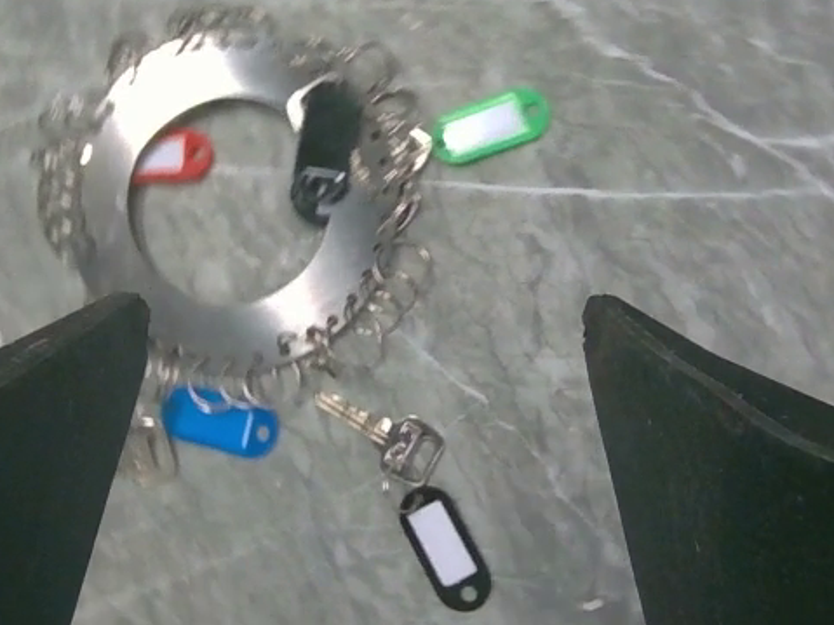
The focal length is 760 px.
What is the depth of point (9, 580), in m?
0.099
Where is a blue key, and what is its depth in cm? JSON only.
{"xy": [228, 429], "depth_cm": 30.0}
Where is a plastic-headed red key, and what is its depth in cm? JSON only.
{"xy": [176, 162], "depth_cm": 31.8}
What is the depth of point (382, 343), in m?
0.300
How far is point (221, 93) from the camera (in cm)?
31.8
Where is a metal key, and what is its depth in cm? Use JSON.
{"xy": [408, 441], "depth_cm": 29.3}
